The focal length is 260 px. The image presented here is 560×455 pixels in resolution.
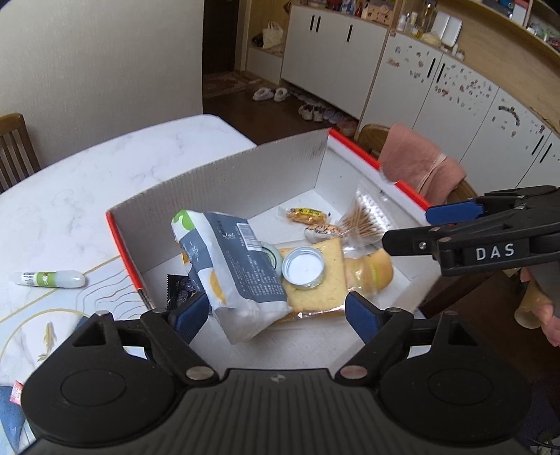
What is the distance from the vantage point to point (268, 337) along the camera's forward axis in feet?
0.828

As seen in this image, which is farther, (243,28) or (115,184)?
(243,28)

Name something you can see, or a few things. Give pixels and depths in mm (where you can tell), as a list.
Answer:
- small green-and-white tube (52, 279)
- wrapped yellow cake slice (326, 282): 243 mm
- white marble-pattern table (104, 157): 397 mm

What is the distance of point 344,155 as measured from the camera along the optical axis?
316 mm

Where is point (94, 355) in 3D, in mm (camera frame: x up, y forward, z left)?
(-36, 57, 53)

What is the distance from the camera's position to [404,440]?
0.114 ft

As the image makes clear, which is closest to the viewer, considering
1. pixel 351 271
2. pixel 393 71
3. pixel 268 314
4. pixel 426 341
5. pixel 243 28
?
pixel 426 341

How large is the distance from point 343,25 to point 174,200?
6.810ft

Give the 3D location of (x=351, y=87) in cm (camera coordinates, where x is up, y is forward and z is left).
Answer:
(113.4, 175.6, -57.9)

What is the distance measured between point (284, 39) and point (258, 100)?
0.750 metres

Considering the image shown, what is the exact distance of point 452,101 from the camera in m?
1.201

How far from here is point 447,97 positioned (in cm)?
121.4

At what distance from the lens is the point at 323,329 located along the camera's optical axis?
264mm

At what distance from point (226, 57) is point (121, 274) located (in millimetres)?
3087

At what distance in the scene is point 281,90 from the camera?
227.0 centimetres

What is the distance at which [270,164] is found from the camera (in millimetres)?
298

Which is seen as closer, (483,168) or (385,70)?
(483,168)

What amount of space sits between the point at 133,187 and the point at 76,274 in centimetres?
16.9
